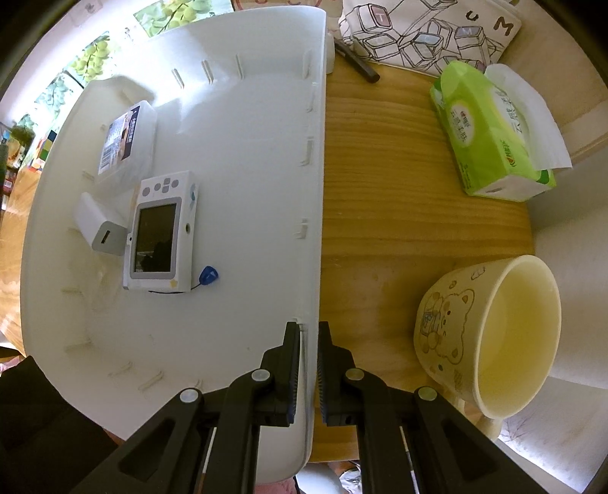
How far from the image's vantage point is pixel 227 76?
9.82 inches

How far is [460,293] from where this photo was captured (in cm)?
15.8

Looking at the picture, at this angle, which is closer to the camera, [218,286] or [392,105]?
[218,286]

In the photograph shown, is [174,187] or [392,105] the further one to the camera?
[392,105]

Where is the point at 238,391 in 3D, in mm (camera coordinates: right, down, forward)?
(-22, 41, 68)

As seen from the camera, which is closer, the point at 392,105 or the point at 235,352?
the point at 235,352

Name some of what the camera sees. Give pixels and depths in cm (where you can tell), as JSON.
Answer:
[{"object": "small clear labelled box", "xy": [127, 143]}, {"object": "white handheld game console", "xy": [162, 238], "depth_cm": 20.3}]

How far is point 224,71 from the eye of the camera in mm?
242

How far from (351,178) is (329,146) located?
1.91 inches

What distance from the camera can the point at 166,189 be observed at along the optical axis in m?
0.208

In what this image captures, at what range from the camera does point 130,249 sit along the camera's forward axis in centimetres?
19.9

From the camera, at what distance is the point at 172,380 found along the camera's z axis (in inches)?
8.50

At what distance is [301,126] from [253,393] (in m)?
0.278

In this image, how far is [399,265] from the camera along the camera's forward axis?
24.0 cm

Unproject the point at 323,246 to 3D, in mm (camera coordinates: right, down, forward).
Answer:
(18, -20, 242)

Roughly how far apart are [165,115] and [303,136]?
0.213m

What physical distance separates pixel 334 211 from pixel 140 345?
0.274 meters

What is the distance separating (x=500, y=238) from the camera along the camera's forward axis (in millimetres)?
245
